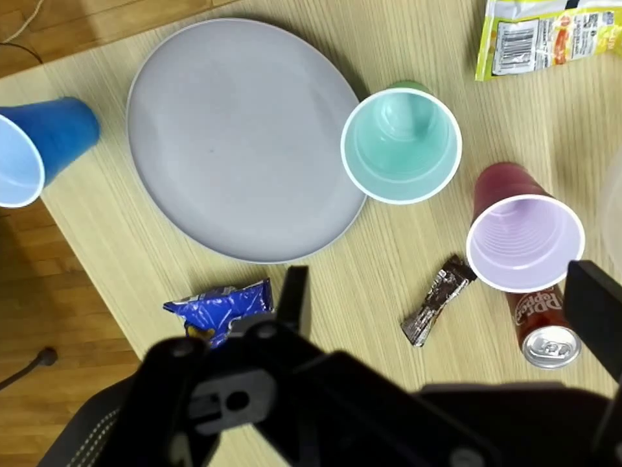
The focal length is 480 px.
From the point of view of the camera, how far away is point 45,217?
66.06 inches

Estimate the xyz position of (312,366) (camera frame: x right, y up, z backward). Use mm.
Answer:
(0, -26, -95)

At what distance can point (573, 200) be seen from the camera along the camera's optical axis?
1.506 feet

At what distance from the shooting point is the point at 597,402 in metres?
0.089

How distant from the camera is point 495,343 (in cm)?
56.2

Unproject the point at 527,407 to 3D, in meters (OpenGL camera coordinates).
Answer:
(0.041, -0.033, -0.088)

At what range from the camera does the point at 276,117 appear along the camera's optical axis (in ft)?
1.605

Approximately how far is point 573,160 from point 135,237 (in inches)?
19.87

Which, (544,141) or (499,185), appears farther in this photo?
(544,141)

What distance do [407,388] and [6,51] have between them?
53.79 inches

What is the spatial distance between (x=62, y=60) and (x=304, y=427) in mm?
542

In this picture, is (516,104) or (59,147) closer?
(516,104)

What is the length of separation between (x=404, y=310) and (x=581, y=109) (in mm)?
288

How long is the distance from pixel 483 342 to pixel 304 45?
15.54 inches

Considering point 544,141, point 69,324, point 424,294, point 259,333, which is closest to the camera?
point 259,333

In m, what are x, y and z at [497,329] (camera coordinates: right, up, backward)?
(0.223, -0.114, -0.552)

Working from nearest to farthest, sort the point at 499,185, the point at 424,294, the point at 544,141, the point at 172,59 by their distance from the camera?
the point at 499,185 < the point at 544,141 < the point at 172,59 < the point at 424,294

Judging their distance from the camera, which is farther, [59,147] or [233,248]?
[233,248]

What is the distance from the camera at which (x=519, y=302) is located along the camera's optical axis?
1.457ft

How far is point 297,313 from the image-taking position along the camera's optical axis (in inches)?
5.01

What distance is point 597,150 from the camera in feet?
1.418

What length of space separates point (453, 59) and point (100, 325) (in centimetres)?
181.4

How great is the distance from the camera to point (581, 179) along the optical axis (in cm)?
44.7
